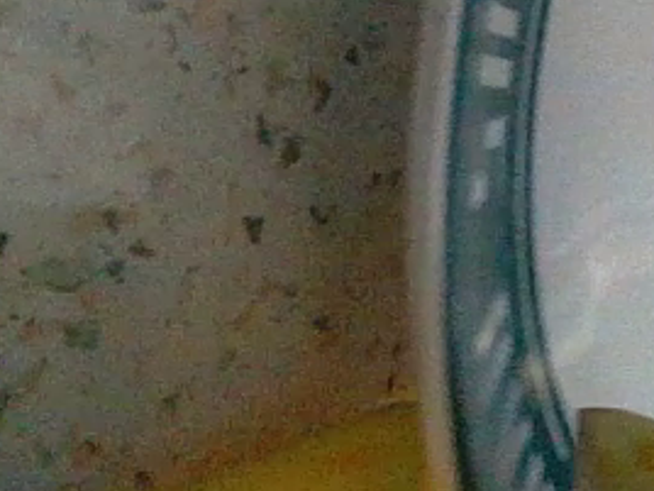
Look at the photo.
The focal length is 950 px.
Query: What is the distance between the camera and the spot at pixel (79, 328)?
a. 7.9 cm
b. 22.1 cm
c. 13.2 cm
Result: a. 7.9 cm
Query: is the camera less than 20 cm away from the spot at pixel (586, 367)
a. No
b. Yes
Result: b. Yes
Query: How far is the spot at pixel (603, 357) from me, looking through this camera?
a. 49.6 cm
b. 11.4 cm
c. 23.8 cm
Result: b. 11.4 cm
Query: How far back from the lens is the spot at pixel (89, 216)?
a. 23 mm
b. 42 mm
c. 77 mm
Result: c. 77 mm
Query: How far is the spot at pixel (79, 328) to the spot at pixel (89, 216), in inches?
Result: 0.3 in
